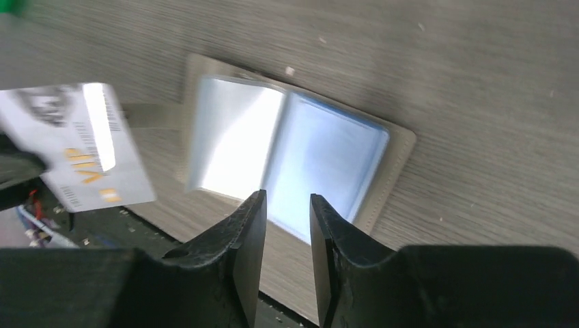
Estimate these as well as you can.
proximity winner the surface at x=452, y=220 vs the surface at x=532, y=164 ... The surface at x=532, y=164.
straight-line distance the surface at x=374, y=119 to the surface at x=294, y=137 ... 51 millimeters.
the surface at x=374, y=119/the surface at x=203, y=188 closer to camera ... The surface at x=374, y=119.
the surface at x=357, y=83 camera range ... 179 millimeters.
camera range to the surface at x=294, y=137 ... 191 millimeters.
